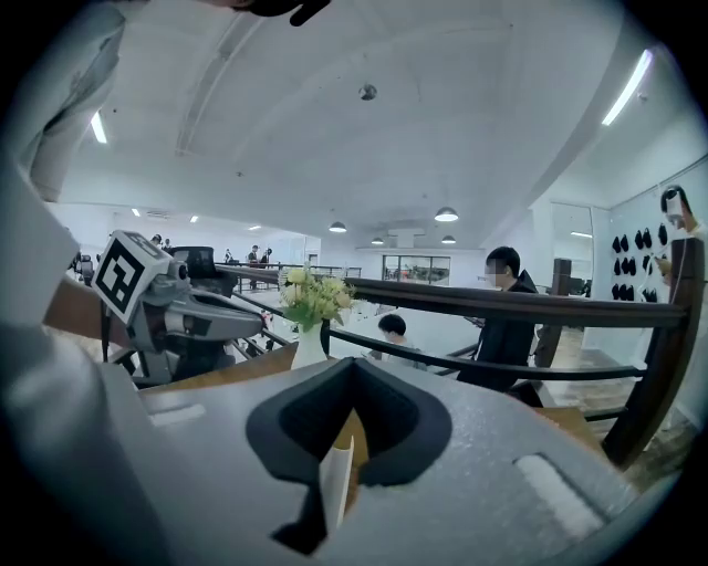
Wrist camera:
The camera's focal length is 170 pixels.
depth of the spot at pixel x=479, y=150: 2.21 meters.
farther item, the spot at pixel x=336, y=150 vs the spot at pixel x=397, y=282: The spot at pixel x=336, y=150.
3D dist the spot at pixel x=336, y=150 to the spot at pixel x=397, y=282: 3.54 meters.
